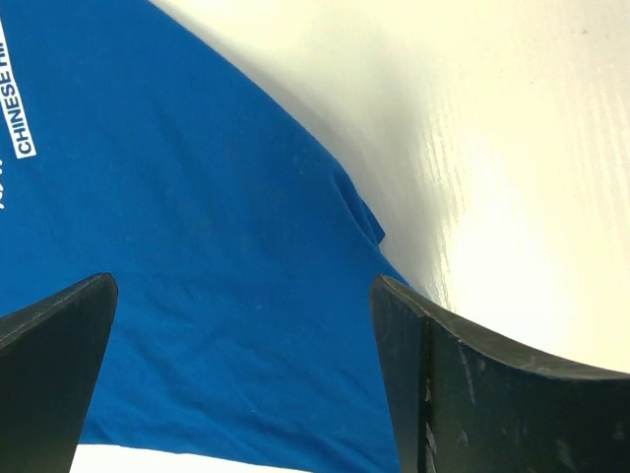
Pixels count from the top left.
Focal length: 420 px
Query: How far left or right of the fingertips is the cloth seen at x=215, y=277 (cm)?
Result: Just about 1.5 cm left.
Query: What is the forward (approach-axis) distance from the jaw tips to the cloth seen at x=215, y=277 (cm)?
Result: The cloth seen at x=215, y=277 is 4.7 cm ahead.
